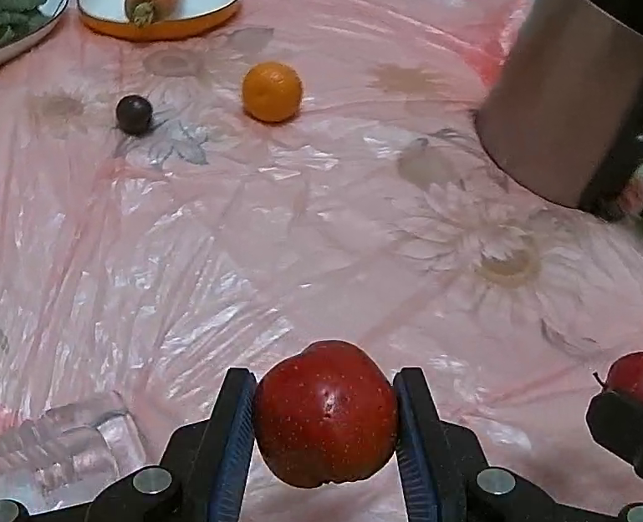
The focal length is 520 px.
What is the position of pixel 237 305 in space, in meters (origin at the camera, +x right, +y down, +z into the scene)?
(-0.042, 0.022, 0.255)

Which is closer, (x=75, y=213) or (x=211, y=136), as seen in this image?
(x=75, y=213)

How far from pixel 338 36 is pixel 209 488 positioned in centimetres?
45.4

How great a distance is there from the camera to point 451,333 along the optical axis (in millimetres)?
258

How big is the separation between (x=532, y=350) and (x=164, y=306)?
0.640ft

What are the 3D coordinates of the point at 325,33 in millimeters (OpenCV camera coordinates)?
(4, -216, 454)

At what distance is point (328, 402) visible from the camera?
0.10 meters

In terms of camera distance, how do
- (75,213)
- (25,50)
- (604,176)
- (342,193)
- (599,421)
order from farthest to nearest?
(25,50)
(604,176)
(342,193)
(75,213)
(599,421)

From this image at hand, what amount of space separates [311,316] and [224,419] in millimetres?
159

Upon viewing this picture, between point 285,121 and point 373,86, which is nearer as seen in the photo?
point 285,121

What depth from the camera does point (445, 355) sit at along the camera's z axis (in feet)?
0.81

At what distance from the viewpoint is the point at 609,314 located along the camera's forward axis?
0.939 ft

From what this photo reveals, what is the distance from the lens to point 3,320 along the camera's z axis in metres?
0.23

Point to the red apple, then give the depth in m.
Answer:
(326, 413), 0.099 m

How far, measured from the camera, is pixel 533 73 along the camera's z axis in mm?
342

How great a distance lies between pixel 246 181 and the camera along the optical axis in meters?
0.32

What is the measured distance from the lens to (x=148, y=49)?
0.41 m

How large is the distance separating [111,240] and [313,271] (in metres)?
0.11
